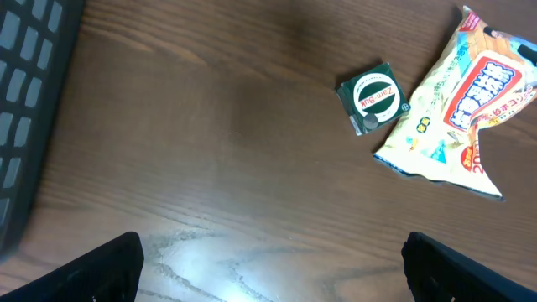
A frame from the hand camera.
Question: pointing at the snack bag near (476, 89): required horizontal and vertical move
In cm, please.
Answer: Right by 21.7cm and up by 0.6cm.

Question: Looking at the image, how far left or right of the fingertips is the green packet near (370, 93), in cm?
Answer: Right by 11.2cm.

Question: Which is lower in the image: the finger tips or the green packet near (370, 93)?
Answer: The finger tips.

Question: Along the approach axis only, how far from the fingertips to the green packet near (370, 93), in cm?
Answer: About 23.3cm.

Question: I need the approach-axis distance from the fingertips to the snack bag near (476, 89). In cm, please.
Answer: About 21.4cm.

